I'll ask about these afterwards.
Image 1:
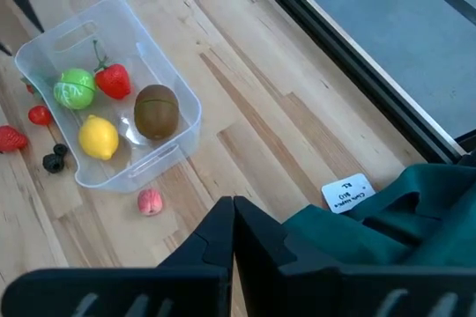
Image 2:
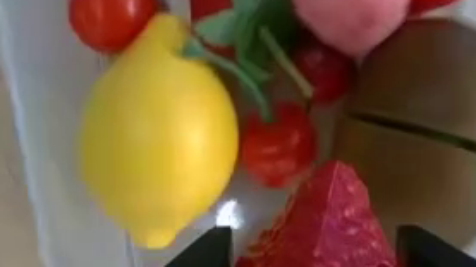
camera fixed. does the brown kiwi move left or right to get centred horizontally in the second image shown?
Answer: Left.
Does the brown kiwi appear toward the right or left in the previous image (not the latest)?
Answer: Left.
